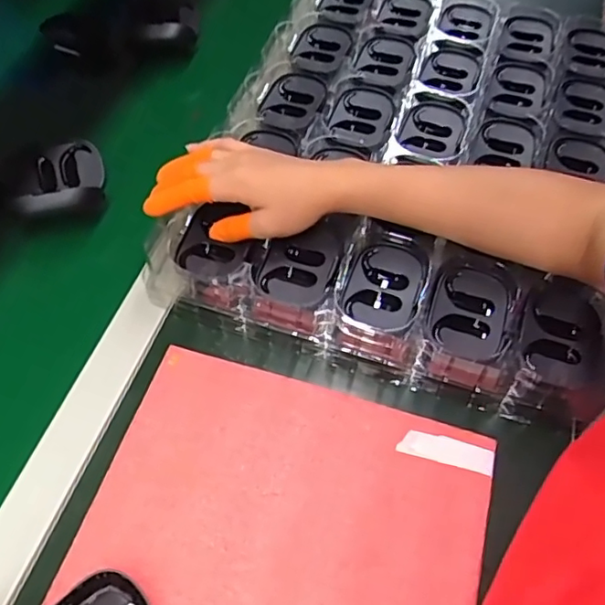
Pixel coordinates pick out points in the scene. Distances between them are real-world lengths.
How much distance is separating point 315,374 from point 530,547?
0.739ft

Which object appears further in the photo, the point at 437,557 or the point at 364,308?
the point at 364,308

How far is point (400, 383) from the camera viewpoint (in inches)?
18.85

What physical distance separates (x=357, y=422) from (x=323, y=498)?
6.3cm

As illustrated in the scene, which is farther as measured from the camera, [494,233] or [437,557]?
[494,233]

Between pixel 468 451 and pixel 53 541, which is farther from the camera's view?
pixel 468 451

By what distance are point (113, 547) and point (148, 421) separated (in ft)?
0.303

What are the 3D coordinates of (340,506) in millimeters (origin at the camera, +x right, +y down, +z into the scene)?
(27, 148, 419)

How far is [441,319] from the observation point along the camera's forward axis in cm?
46.5

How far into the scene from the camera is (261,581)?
0.385m

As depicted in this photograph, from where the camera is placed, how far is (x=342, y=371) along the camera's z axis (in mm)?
489

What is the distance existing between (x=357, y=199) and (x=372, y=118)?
161 mm

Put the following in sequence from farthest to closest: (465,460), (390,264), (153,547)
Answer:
(390,264) > (465,460) > (153,547)

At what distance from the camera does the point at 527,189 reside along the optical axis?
0.465 metres

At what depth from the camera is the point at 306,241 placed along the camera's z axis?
507 millimetres

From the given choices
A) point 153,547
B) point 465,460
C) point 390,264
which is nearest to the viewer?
point 153,547

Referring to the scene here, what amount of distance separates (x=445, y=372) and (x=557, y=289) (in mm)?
125

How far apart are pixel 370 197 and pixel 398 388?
15.9 centimetres

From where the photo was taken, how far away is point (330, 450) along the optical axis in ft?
1.446

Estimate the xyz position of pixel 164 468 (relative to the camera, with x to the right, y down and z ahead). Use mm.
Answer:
(-101, 122, 428)

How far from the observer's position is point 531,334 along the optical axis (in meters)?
0.460

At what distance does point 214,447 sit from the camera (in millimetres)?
438

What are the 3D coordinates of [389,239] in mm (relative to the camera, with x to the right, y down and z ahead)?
(74, -53, 498)
